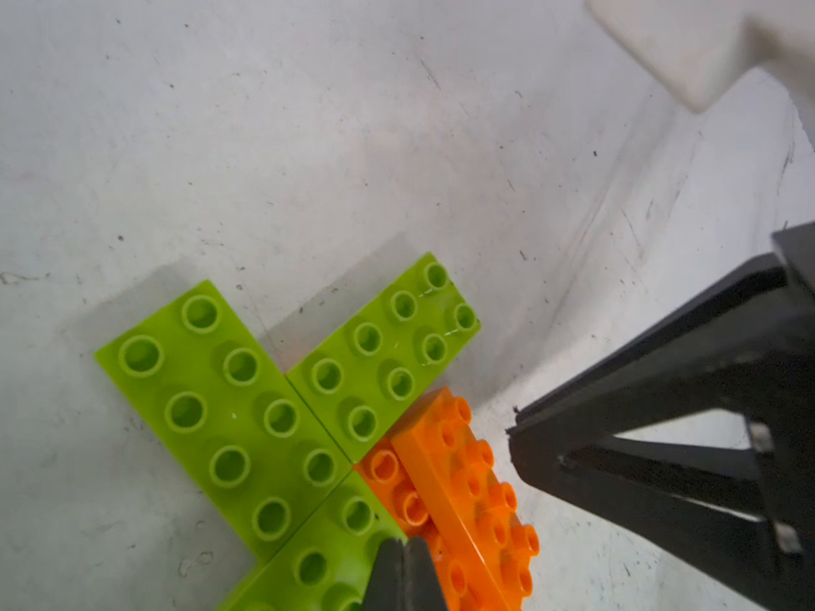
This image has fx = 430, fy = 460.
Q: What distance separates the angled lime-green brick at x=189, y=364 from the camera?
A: About 10.3 centimetres
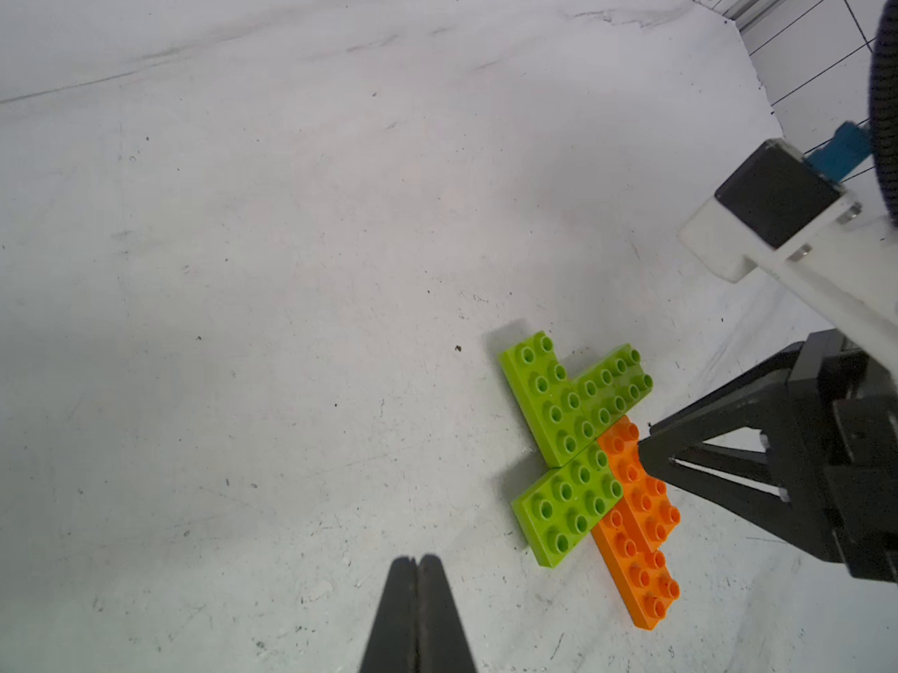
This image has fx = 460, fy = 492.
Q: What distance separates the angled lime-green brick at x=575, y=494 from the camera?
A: About 23.4 centimetres
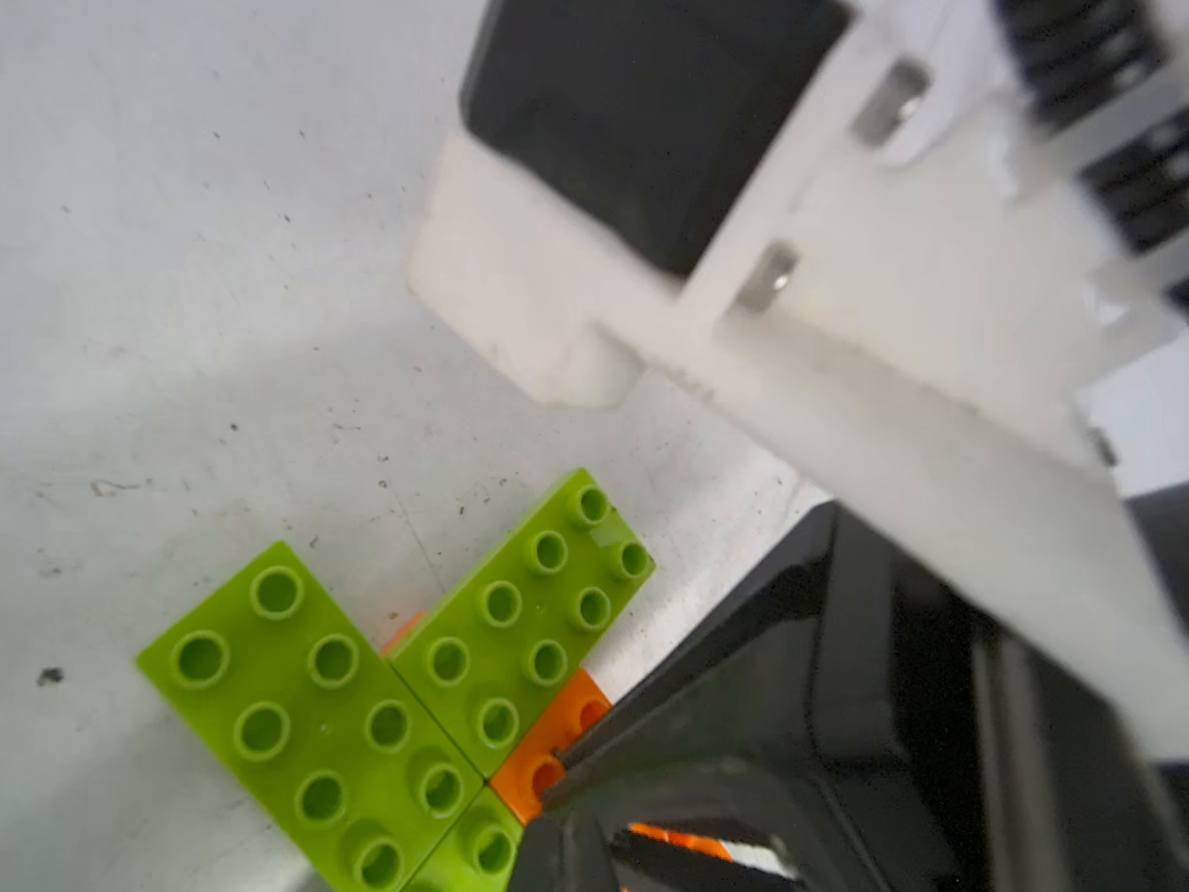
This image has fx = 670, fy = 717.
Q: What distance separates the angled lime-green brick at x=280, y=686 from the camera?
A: About 12.1 centimetres
